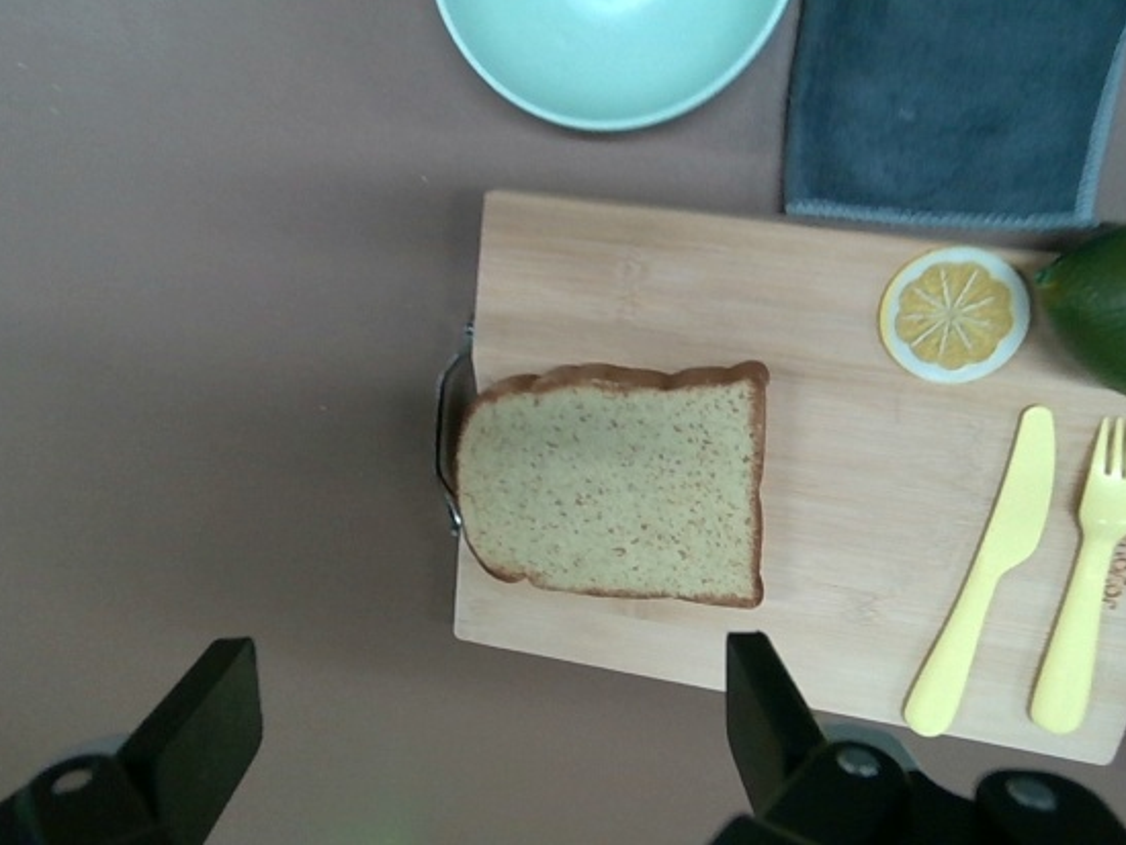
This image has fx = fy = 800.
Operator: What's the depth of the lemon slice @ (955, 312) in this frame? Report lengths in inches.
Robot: 12.9 inches.
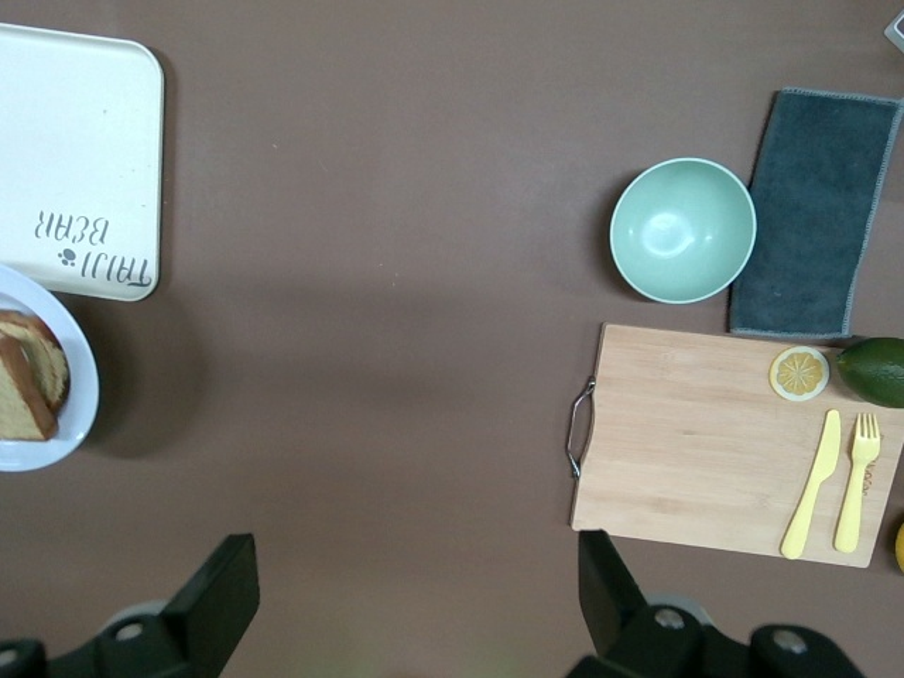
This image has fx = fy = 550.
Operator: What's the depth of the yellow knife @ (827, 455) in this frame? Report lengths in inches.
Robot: 22.6 inches.
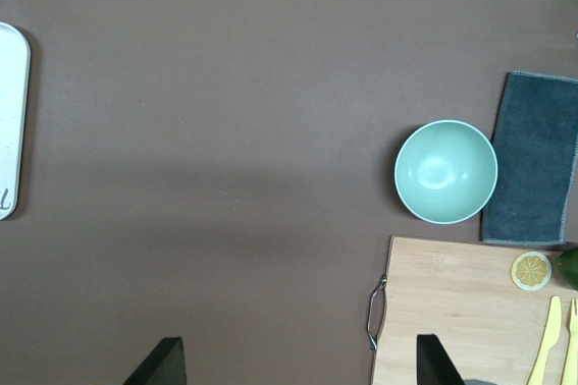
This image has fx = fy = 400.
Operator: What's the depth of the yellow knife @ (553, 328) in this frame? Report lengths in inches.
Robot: 22.6 inches.
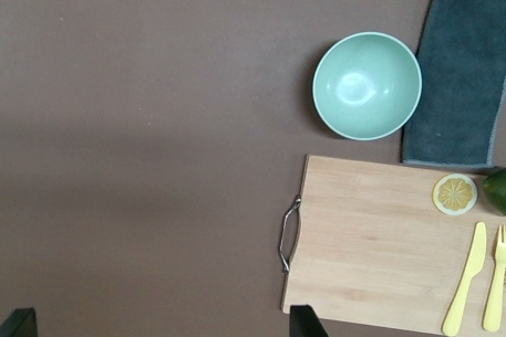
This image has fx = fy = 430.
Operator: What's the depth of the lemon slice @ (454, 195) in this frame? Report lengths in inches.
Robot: 22.9 inches.
